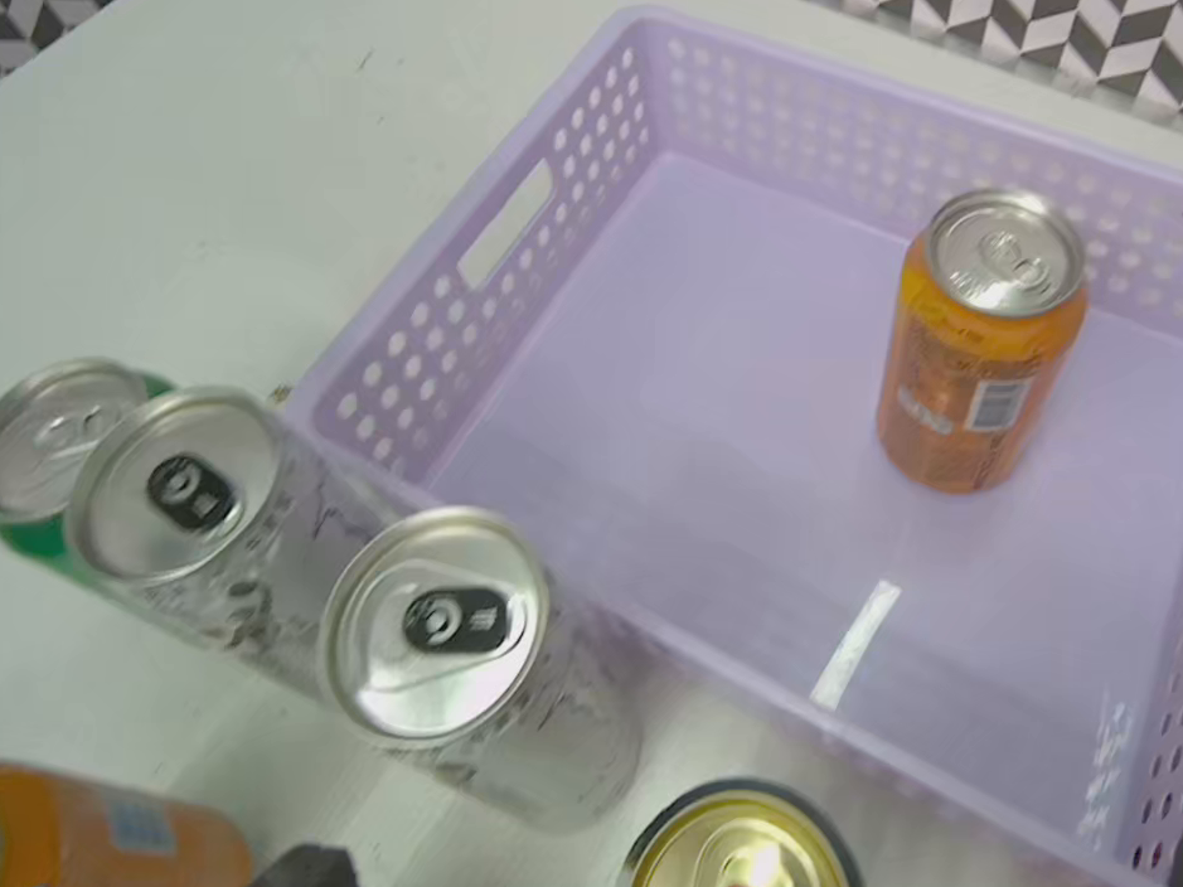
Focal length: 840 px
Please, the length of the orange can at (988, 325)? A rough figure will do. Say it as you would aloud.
one hundred seventeen millimetres
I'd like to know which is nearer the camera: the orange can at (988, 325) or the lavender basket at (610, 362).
the orange can
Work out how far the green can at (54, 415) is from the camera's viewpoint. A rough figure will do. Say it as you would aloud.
two hundred sixty-three millimetres
